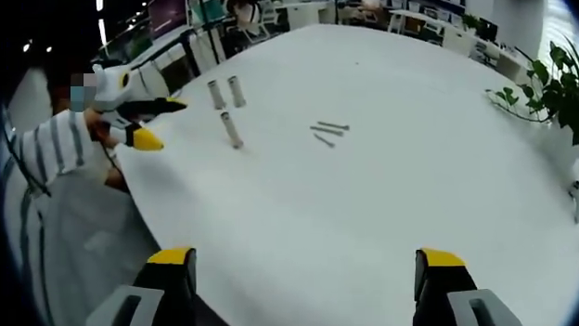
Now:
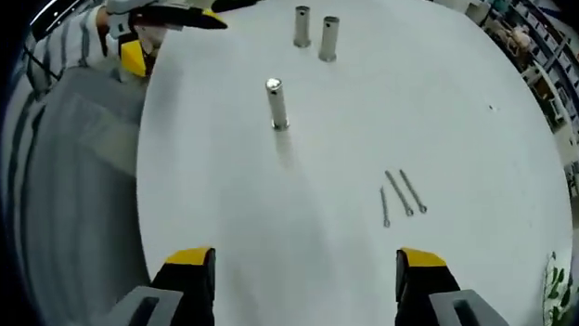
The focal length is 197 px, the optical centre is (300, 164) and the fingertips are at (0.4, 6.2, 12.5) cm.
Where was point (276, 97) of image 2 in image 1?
[228, 122]
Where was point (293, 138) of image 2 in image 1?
[249, 147]
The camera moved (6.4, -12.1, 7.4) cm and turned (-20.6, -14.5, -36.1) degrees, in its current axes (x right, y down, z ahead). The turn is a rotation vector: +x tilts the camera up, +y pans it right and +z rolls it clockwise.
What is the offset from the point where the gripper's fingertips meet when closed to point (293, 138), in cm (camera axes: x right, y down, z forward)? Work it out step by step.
Same point in image 1: (249, 147)
Lens distortion: small
Without the rotation = (249, 147) rotated by (20.6, 14.5, 36.1) degrees = (339, 61)
Shift in y = 61 - 138 = -77 px
Pixels from centre = 61 - 164 = -103 px
Depth = (focal length × move down - pixels from centre × move ahead) / shift = (197 × (-12.1) - (-103) × 7.4) / (-77) = (-2383.7 - (-762.2)) / (-77) = -1621.5 / (-77) = 21.1 cm
Right of the camera = (x - centre x) × depth / focal length = (293 - 300) × 21.1 / 197 = -0.7 cm
Down from the camera = (y - centre y) × depth / focal length = (138 - 164) × 21.1 / 197 = -2.8 cm
Offset = (right, down, depth) - fingertips = (-0.7, -2.8, 21.1) - (0.4, 6.2, 12.5) = (-1.1, -9.0, 8.6) cm
Between the fingers? no
